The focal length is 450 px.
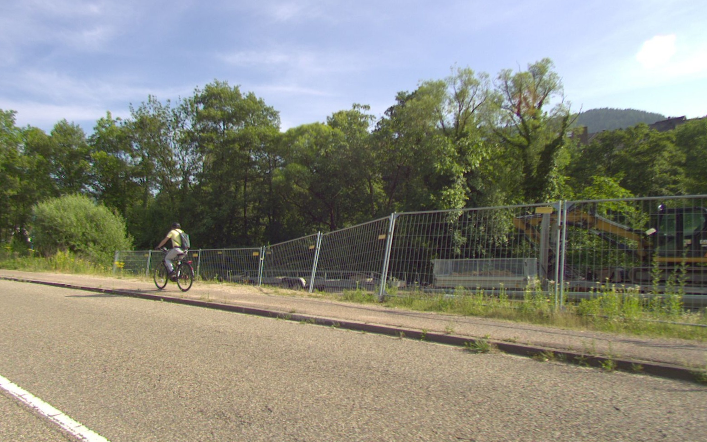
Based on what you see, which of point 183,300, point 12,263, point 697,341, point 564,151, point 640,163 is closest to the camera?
point 697,341

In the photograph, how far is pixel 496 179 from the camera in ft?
81.7

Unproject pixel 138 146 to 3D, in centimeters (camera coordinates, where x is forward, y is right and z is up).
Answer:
(3943, -1930, 646)

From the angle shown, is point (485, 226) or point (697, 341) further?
point (485, 226)

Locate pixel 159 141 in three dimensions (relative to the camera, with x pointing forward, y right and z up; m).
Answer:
(34.29, -15.11, 6.01)

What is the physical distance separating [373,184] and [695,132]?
53101 millimetres

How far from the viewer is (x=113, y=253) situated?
24.1 metres

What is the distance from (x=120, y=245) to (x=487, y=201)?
65.7 feet

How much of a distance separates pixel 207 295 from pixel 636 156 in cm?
5769

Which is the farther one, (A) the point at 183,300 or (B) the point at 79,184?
(B) the point at 79,184

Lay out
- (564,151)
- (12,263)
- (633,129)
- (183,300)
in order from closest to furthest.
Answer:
(183,300) → (12,263) → (564,151) → (633,129)

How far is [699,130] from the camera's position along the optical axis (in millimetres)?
62508

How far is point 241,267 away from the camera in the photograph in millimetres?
30792

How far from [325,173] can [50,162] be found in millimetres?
26125

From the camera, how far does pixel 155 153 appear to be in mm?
37648

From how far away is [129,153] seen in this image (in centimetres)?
3964

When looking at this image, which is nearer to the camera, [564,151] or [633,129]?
[564,151]

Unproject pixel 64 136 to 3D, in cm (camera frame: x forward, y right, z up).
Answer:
(3847, -2566, 737)

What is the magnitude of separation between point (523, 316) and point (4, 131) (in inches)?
2078

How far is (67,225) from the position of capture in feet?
73.4

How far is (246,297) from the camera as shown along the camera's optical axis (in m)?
10.1

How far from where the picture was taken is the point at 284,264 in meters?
31.3

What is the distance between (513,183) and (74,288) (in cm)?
2457
